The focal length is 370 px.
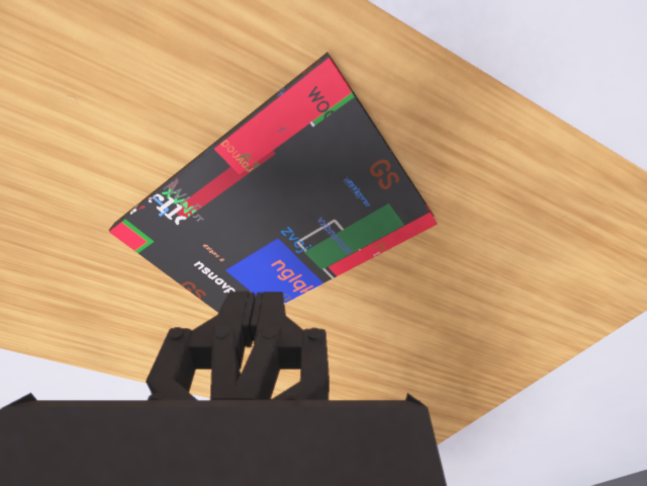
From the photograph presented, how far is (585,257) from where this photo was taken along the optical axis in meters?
0.270

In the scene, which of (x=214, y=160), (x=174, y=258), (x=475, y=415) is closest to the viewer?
(x=214, y=160)

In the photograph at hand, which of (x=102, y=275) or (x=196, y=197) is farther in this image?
(x=102, y=275)

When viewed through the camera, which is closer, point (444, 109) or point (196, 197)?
point (444, 109)

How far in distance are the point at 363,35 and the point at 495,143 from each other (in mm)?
98

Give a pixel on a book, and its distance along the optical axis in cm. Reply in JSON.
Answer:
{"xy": [280, 197], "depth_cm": 22.7}

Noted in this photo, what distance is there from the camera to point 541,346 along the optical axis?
0.336 metres

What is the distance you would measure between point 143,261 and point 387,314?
197 millimetres

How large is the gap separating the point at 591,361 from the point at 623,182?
0.206 m

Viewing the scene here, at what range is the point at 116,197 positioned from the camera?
23.9cm

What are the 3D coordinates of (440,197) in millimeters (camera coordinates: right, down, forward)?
(76, -29, 239)

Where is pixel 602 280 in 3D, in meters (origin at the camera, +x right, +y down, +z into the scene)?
(0.215, 0.029, 0.284)

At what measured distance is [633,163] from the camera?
22.3 centimetres

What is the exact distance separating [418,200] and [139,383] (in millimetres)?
336

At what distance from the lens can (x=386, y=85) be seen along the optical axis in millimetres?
196

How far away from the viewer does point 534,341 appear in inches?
13.06

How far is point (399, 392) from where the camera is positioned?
1.265 ft

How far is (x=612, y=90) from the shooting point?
19.8 centimetres
